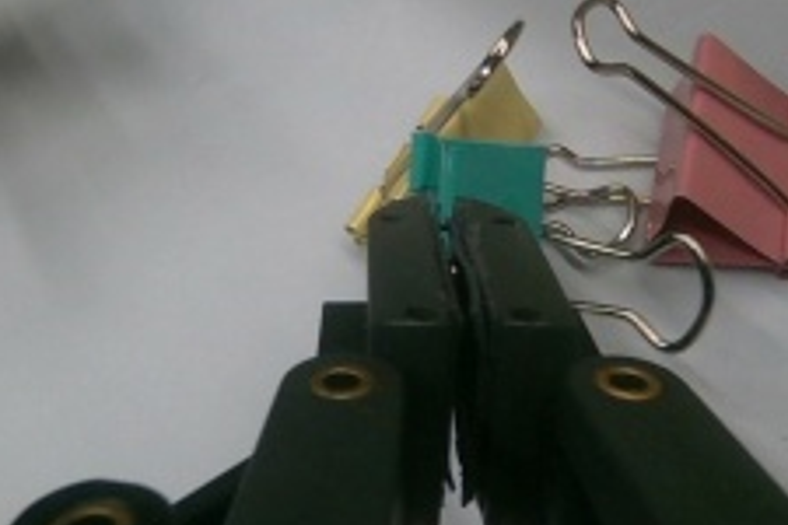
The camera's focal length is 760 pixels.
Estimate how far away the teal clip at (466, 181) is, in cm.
13.4
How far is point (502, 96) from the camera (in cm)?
15.7
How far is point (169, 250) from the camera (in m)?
0.189
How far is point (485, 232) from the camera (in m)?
0.102
